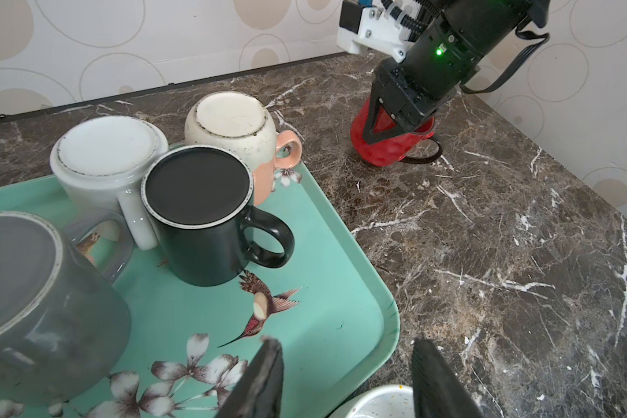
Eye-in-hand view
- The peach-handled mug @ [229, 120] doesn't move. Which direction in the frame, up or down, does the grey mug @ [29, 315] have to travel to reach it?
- up
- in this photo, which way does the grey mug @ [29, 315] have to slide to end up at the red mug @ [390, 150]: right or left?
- right
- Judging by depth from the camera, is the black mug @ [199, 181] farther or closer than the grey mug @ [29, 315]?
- farther
